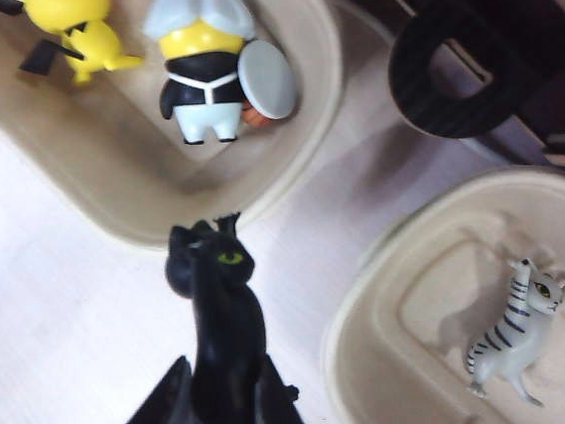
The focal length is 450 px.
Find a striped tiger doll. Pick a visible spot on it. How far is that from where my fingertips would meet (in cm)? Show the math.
Where the fingertips would meet: at (227, 360), depth: about 9.6 cm
Striped tiger doll: at (509, 345), depth: about 17.5 cm
Forward = object depth - fingertip depth = 17.5 - 9.6 = 7.9 cm
Right of the fingertips: about 10.2 cm
Down from the fingertips: about 2.5 cm
Straight-line distance = sqrt(forward^2 + right^2 + down^2) = sqrt(7.9^2 + 10.2^2 + 2.5^2) = 13.1 cm
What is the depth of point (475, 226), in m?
0.19
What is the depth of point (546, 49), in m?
0.11
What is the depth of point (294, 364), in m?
0.21
